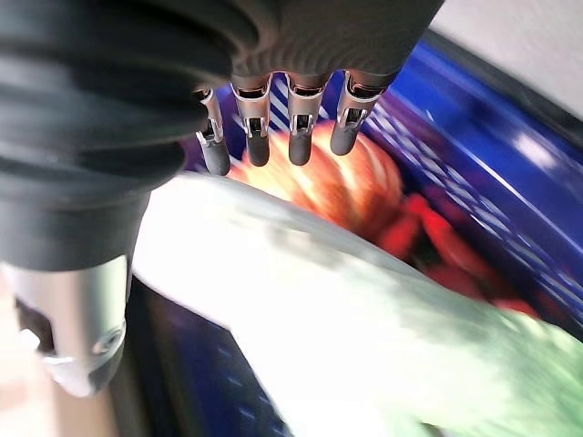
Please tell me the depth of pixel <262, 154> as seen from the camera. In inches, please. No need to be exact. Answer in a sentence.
Pixel <262, 154> has a depth from the camera of 7 inches.
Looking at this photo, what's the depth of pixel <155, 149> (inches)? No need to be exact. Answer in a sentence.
Pixel <155, 149> appears at a camera distance of 2 inches.
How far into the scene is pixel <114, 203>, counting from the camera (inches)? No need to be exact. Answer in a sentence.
The depth of pixel <114, 203> is 2 inches.
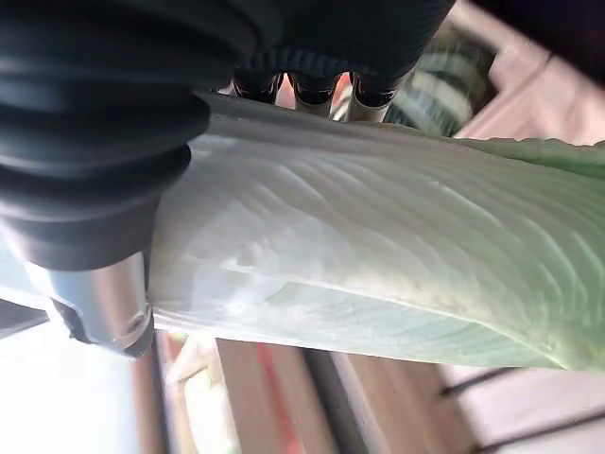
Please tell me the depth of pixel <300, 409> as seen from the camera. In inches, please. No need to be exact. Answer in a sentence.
Pixel <300, 409> has a depth from the camera of 17 inches.
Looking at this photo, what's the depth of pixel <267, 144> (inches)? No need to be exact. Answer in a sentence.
Pixel <267, 144> appears at a camera distance of 3 inches.
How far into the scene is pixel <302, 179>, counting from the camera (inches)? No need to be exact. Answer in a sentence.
The depth of pixel <302, 179> is 3 inches.
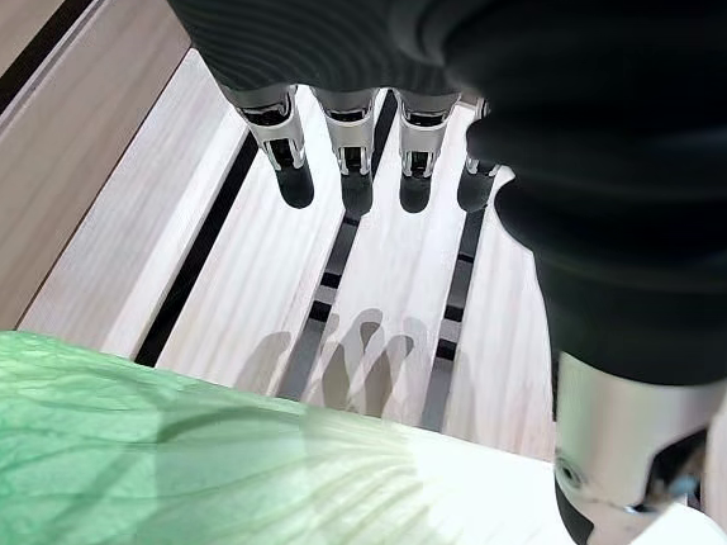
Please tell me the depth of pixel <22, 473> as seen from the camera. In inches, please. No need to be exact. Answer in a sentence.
Pixel <22, 473> has a depth from the camera of 4 inches.
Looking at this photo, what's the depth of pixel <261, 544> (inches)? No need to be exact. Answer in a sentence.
Pixel <261, 544> appears at a camera distance of 4 inches.
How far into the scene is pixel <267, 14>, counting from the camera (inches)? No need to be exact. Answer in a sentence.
The depth of pixel <267, 14> is 3 inches.
